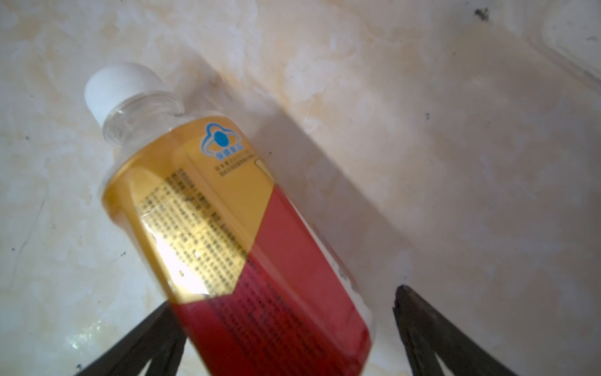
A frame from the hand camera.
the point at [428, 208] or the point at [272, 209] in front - The point at [272, 209]
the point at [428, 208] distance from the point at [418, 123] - 43 mm
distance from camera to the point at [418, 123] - 115 mm
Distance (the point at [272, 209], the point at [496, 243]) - 125 mm
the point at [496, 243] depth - 112 mm
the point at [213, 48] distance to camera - 120 mm
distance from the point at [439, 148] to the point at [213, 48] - 136 mm
